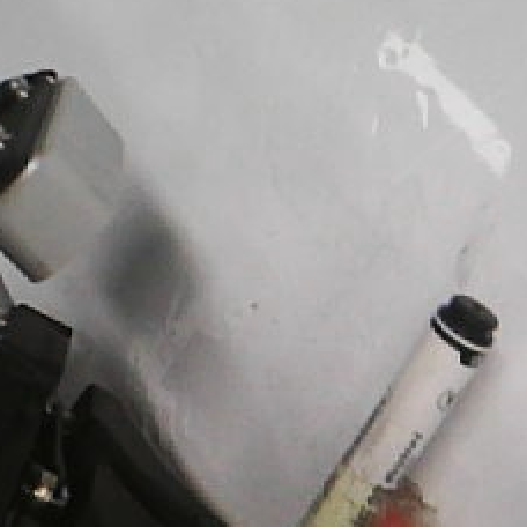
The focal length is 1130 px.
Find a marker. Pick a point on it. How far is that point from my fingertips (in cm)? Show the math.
Where the fingertips would meet: at (295, 489), depth ≈ 11.7 cm
Marker: at (447, 357), depth ≈ 28.0 cm
Ahead = object depth − fingertip depth = 28.0 − 11.7 = 16.3 cm
Right of the fingertips ≈ 3.9 cm
Down from the fingertips ≈ 1.2 cm
Distance = √(ahead² + right² + down²) = √(16.3² + 3.9² + 1.2²) = 16.8 cm
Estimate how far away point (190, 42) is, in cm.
38.7
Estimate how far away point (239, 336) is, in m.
0.347
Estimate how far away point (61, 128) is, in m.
0.267
